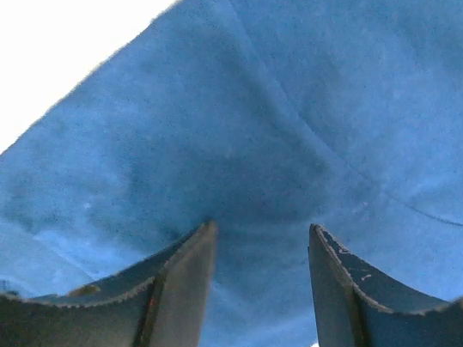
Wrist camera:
> How far should you strafe to line up with the blue cloth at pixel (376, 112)? Measure in inches.
2 to the right
